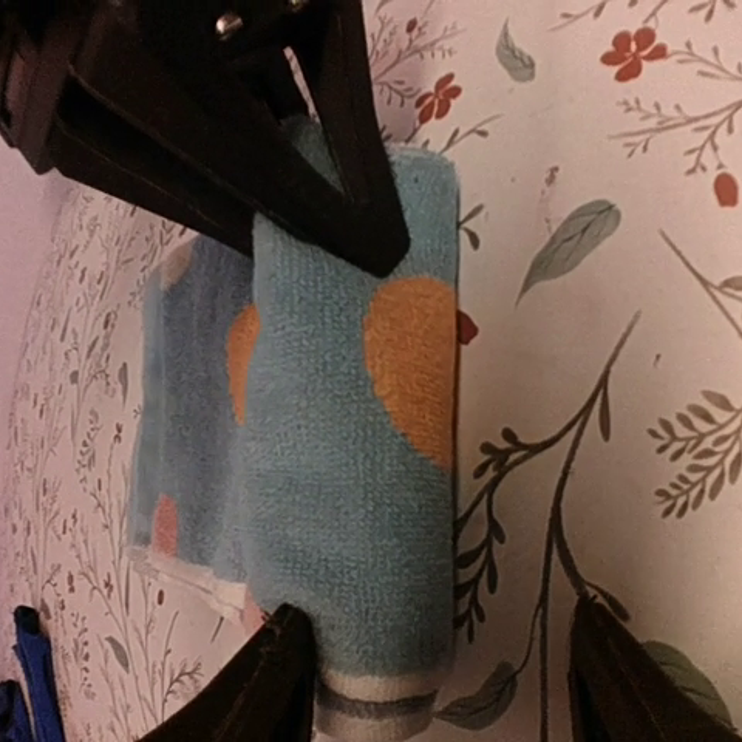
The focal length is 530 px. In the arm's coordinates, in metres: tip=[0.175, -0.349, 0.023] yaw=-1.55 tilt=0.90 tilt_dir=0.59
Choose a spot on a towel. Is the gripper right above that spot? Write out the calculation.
Towel: pixel (292, 464)
Going straight down, the gripper lands at: (442, 629)
Offset right in the image ≈ -0.019 m
Offset up in the image ≈ 0.032 m
Image right, in the arm's axes = (cos(yaw), sin(yaw)) = (cos(-1.55), sin(-1.55)) = (0.021, -1.000)
Image up, in the arm's axes = (-sin(yaw), cos(yaw)) = (1.000, 0.021)
Move = offset right × image right + offset up × image up = -0.019 × (0.021, -1.000) + 0.032 × (1.000, 0.021) = (0.032, 0.020) m
New position = tip + move = (0.175, -0.349) + (0.032, 0.020) = (0.207, -0.329) m
Distance to move = √(0.032² + 0.020²) = 0.038 m
Lined up (within 0.02 m)? 0.038 ≥ 0.02, so no
